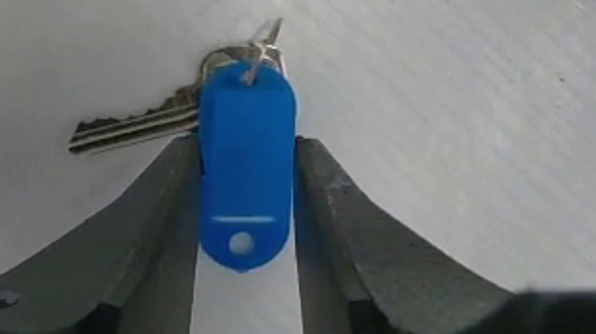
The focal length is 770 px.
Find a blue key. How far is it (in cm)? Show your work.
Position in the image: (245, 127)
Edges: (242, 270), (249, 63)
Span in pixels = sqrt((249 - 242)^2 + (270 - 63)^2) = 207 px
Physical span: about 4.3 cm
Distance = focal length * physical span / span in pixels = 770 * 4.3 / 207 = 16.0 cm
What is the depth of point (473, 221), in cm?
18.5
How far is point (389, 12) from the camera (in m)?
0.18
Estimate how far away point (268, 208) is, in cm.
15.7
